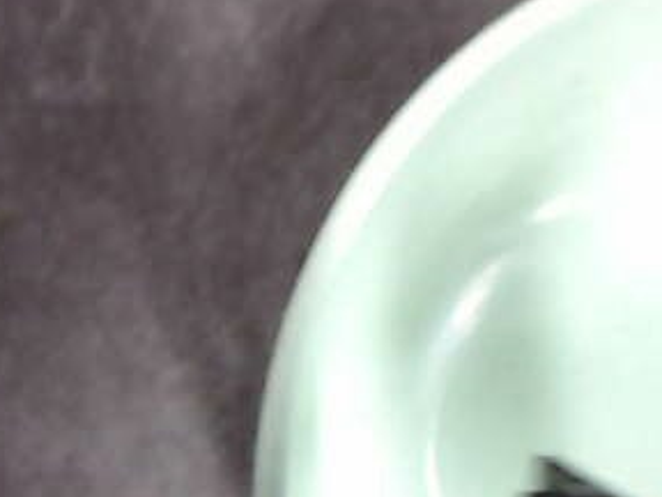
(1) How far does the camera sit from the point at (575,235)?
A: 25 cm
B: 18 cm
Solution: B
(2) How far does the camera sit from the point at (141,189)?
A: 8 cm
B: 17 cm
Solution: B
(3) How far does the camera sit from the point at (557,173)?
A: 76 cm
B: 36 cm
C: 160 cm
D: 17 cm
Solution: D
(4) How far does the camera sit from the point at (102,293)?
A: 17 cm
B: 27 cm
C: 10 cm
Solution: A
